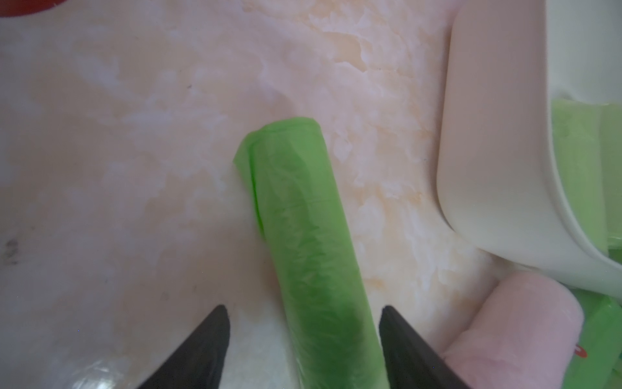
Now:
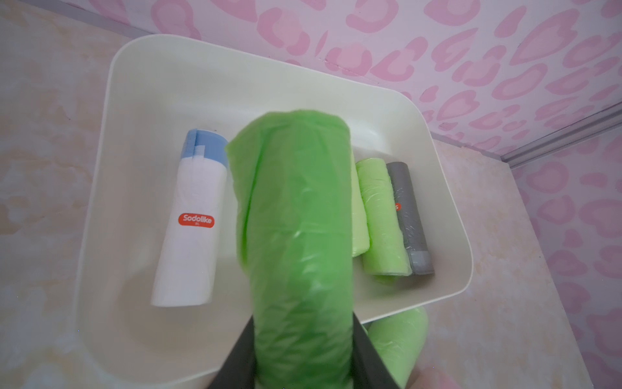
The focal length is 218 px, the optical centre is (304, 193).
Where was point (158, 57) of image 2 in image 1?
out of view
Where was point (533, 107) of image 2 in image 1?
out of view
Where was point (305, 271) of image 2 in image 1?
moved
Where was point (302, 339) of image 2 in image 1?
moved
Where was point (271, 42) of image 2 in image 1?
out of view
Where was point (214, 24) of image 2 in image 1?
out of view
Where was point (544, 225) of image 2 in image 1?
out of view
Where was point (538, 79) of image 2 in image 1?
out of view
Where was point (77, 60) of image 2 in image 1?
out of view
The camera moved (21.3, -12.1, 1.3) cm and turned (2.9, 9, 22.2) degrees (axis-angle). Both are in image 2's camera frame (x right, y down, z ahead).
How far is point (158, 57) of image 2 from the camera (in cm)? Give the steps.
Same point in image 1: out of view, so can't triangulate
Depth by eye ≈ 20.3 cm
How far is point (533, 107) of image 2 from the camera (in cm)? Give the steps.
Same point in image 1: out of view, so can't triangulate
Depth by eye ≈ 43.2 cm
